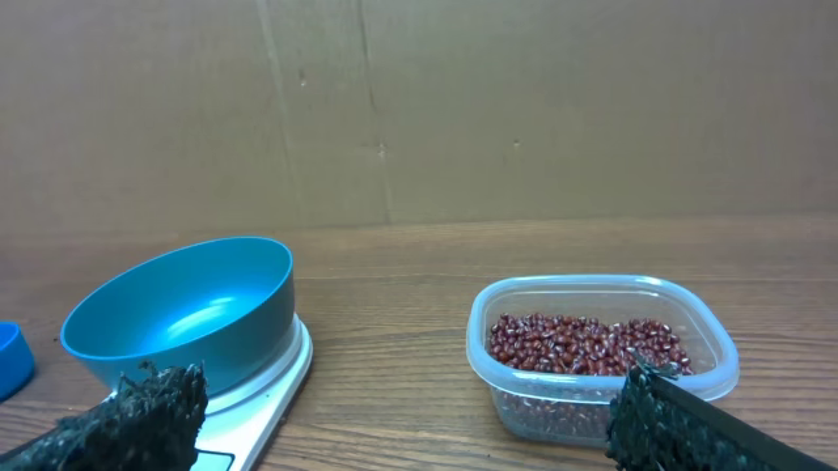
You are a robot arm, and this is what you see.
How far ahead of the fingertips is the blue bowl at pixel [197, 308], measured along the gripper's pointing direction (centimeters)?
26cm or so.
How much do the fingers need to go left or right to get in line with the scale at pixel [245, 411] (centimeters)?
For the scale at pixel [245, 411]: 13cm to the left.
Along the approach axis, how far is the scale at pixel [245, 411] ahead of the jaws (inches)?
6in in the pointing direction.
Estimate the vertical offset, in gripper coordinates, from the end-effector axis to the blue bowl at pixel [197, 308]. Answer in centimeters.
In gripper coordinates, the vertical correction needed to align with the blue bowl at pixel [197, 308] is 16cm down.
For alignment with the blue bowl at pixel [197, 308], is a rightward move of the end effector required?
no
